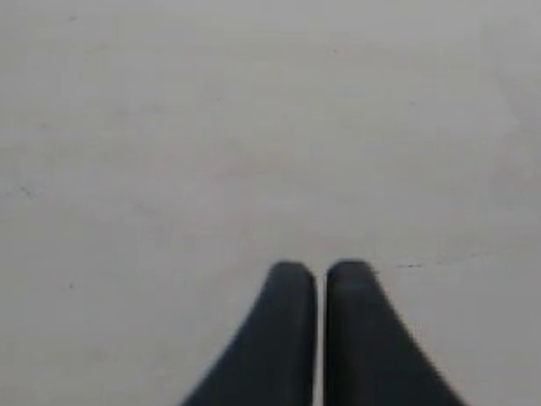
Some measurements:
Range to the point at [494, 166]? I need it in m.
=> Around 0.379 m.
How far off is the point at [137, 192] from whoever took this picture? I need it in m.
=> Roughly 0.363 m from the viewpoint.
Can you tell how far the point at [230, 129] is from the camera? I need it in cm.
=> I'd say 39.5 cm.
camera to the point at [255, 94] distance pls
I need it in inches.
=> That's 16.4 in.
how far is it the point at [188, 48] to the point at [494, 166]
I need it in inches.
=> My estimate is 6.6 in.
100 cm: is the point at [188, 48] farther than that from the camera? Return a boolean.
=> False
